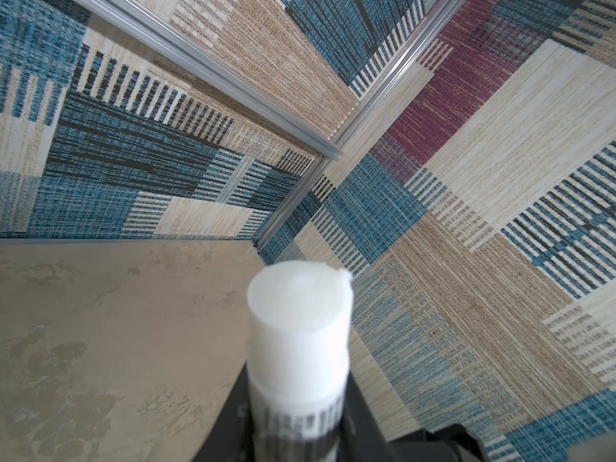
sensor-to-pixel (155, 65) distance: 14.3 inches
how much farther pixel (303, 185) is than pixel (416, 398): 6.6 inches
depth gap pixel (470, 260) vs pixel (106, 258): 4.2 inches
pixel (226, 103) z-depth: 18.6 inches
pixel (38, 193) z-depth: 15.3 inches
